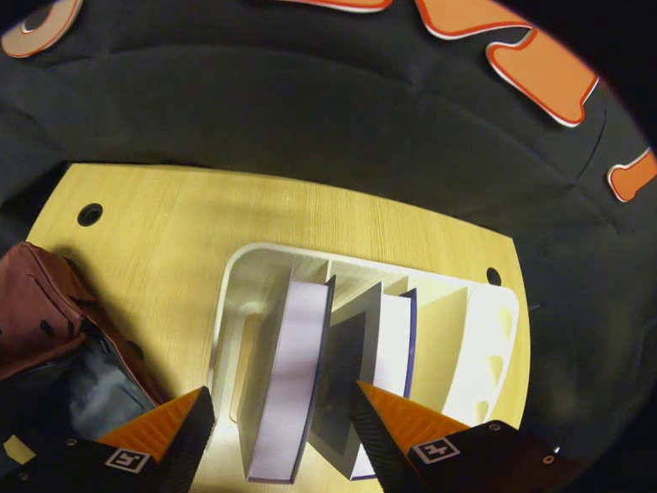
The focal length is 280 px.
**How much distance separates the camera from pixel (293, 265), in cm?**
25.2 centimetres

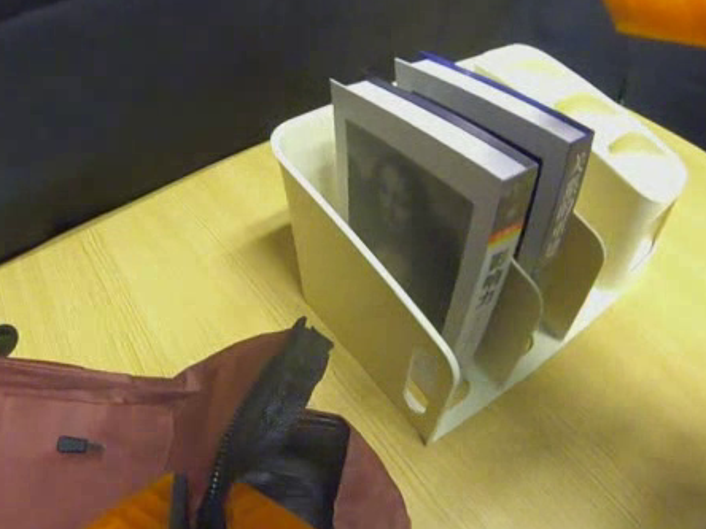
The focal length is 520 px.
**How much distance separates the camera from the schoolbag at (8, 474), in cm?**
26.8 centimetres

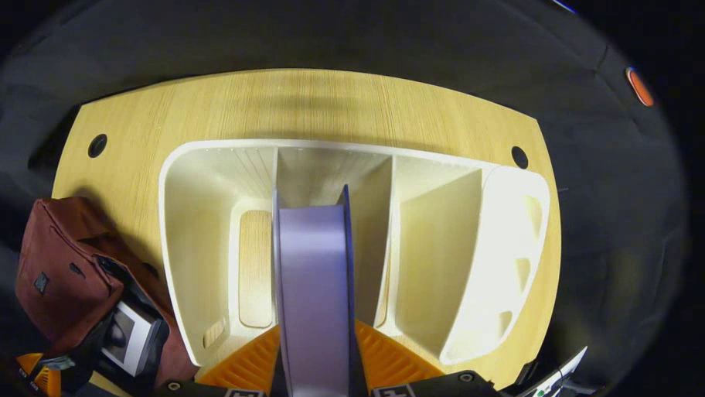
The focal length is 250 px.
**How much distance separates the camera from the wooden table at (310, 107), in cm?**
36.4 centimetres

